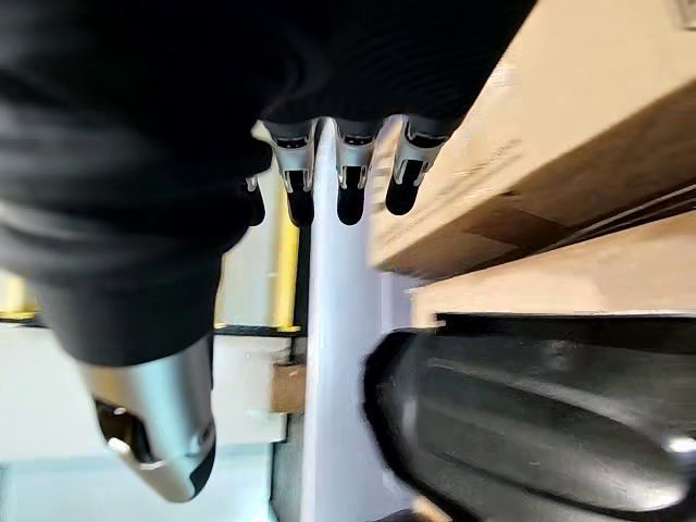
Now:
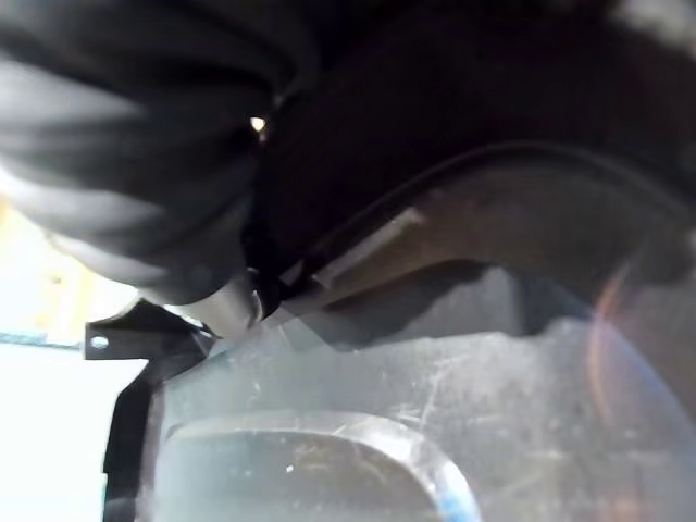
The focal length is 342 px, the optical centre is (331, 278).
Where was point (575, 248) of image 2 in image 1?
out of view
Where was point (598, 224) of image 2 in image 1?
out of view
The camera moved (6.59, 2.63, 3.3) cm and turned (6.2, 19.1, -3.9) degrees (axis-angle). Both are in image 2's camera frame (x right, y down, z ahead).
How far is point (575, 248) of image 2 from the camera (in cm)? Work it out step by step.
Same point in image 1: out of view, so can't triangulate
Estimated depth ≈ 8.5 cm
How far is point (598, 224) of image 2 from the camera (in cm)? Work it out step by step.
Same point in image 1: out of view, so can't triangulate
Estimated depth ≈ 8.2 cm
